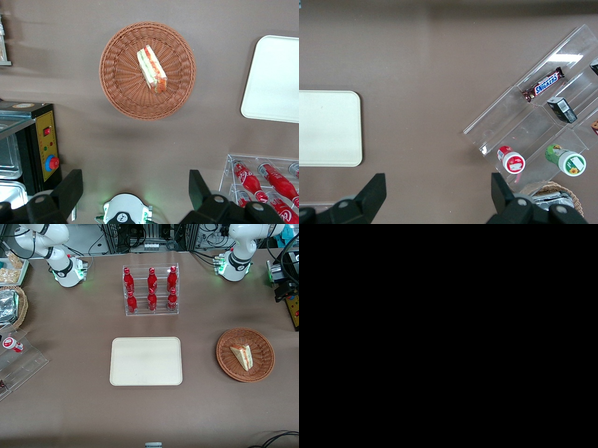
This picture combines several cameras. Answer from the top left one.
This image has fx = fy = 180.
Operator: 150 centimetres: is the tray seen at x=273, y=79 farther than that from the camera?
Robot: no
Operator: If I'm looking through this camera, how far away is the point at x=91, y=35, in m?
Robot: about 0.577 metres
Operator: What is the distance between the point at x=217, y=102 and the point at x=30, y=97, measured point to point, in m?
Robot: about 0.661 metres
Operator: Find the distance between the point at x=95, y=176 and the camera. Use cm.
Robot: about 72.9 centimetres
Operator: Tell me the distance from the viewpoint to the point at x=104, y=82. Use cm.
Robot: about 56.8 centimetres
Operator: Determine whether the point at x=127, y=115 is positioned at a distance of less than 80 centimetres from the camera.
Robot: yes
